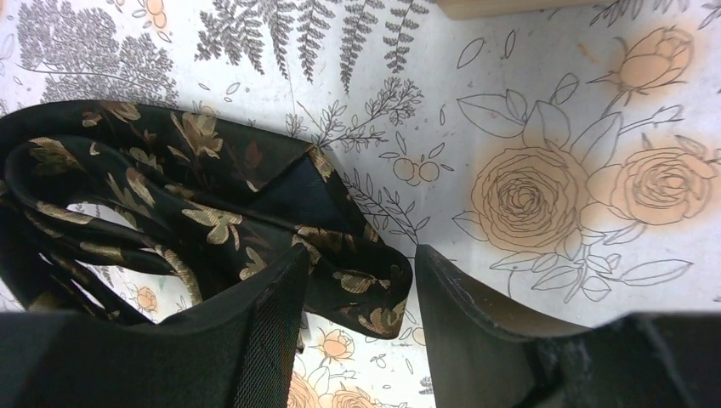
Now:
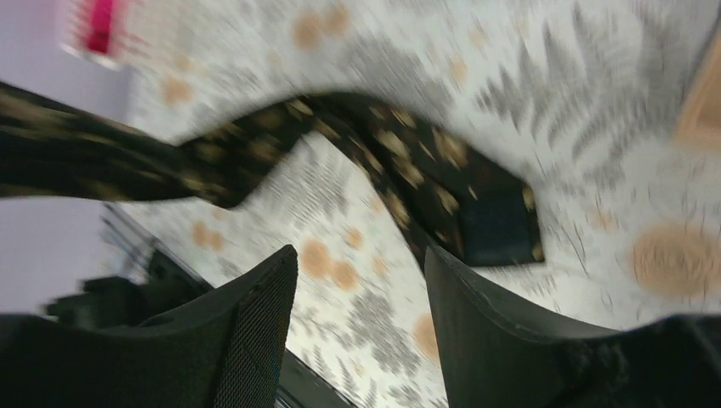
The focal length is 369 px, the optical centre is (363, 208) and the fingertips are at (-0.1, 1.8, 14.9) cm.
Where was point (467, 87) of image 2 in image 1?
[173, 29]
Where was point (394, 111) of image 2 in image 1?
[114, 109]
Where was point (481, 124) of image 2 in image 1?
[214, 79]
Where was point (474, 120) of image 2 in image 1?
[203, 76]
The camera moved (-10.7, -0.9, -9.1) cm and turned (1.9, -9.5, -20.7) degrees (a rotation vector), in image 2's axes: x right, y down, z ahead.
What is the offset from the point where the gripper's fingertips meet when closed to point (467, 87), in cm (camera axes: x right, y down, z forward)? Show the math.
In image 1: (173, 29)
Lens distortion: small
Without the rotation = (173, 29) rotated by (-1.9, 9.5, 20.7) degrees = (312, 12)
Shift in x = 312 - 467 = -155 px
Pixels from centre = 312 - 363 = -51 px
Depth = (focal length * move right - pixels from centre * move ahead) / shift = (369 * (-10.7) - (-51) * (-9.1)) / (-155) = (-3948.3 - 464.1) / (-155) = -4412.4 / (-155) = 28.5 cm
Right of the camera = (x - centre x) * depth / focal length = (467 - 363) * 28.5 / 369 = 8.0 cm
Down from the camera = (y - centre y) * depth / focal length = (87 - 208) * 28.5 / 369 = -9.3 cm
From the fingertips = (right, down, depth) - fingertips = (8.0, -9.3, 28.5) - (-0.1, 1.8, 14.9) = (8.1, -11.1, 13.6) cm
Between the fingers? no
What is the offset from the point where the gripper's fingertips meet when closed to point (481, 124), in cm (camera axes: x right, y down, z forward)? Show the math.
In image 1: (214, 79)
Lens distortion: small
Without the rotation = (214, 79) rotated by (-1.9, 9.5, 20.7) degrees = (331, 66)
Shift in x = 331 - 481 = -150 px
Pixels from centre = 331 - 363 = -32 px
Depth = (focal length * move right - pixels from centre * move ahead) / shift = (369 * (-10.7) - (-32) * (-9.1)) / (-150) = (-3948.3 - 291.2) / (-150) = -4239.5 / (-150) = 28.3 cm
Right of the camera = (x - centre x) * depth / focal length = (481 - 363) * 28.3 / 369 = 9.0 cm
Down from the camera = (y - centre y) * depth / focal length = (124 - 208) * 28.3 / 369 = -6.4 cm
From the fingertips = (right, down, depth) - fingertips = (9.0, -6.4, 28.3) - (-0.1, 1.8, 14.9) = (9.1, -8.2, 13.4) cm
Between the fingers? no
